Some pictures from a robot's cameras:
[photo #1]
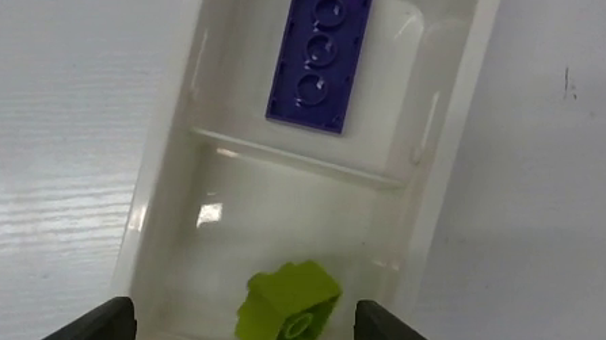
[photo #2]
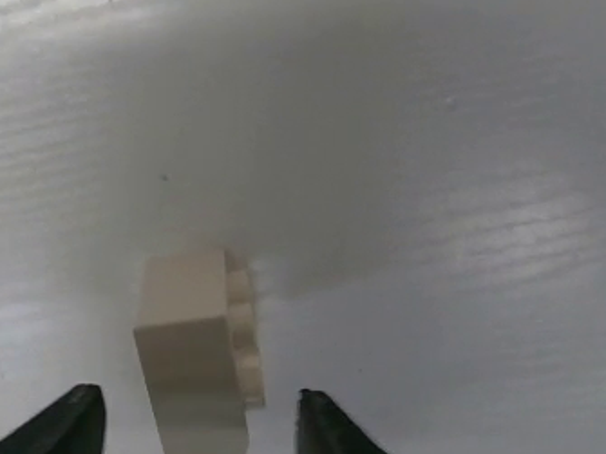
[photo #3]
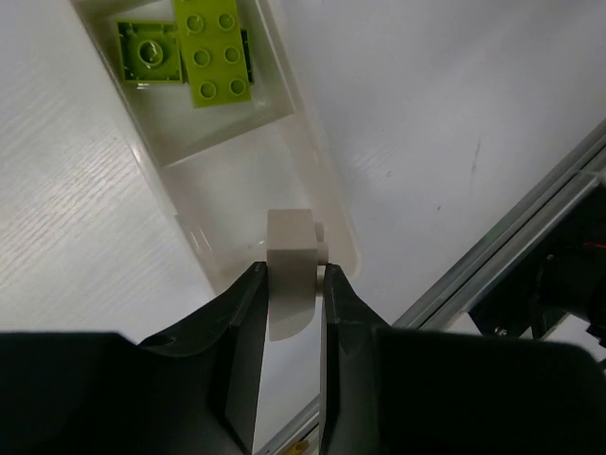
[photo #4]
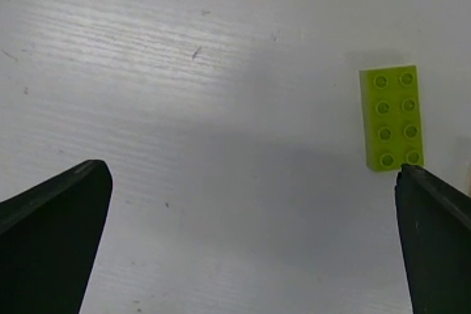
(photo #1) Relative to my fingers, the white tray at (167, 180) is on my left.
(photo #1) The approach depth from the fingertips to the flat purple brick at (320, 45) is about 12 cm.
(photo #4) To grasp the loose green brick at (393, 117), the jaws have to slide right.
